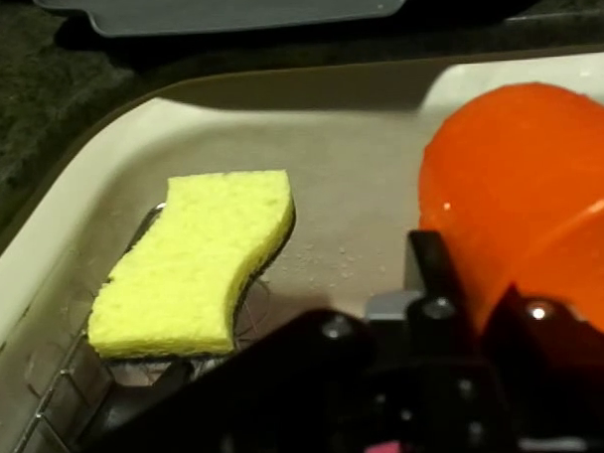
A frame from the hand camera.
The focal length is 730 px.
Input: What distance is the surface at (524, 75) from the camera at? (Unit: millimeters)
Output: 393 mm.
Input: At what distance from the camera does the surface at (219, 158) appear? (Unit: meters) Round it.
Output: 0.45 m.
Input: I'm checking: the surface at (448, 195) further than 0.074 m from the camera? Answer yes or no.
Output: Yes.
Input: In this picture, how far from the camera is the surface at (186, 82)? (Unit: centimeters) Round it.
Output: 43 cm.
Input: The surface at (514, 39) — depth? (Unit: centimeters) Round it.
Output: 39 cm.
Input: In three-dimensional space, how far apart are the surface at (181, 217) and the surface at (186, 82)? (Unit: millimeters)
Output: 94 mm.
